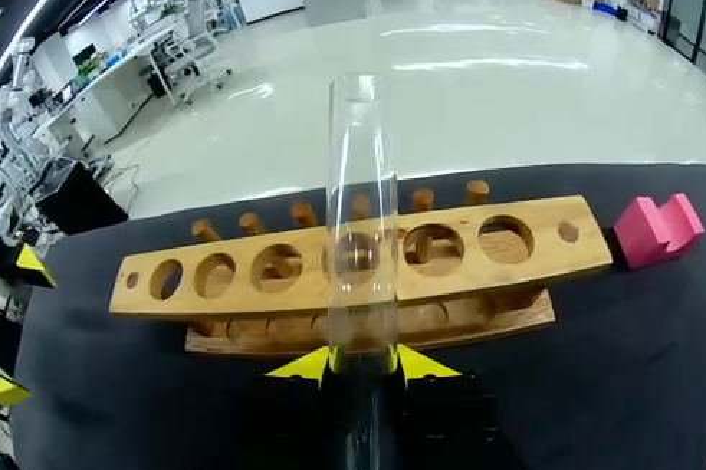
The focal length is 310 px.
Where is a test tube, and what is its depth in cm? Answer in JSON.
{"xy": [360, 242], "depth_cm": 9.1}
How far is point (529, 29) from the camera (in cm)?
238.5
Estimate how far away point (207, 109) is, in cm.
205.1
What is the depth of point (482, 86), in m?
1.74
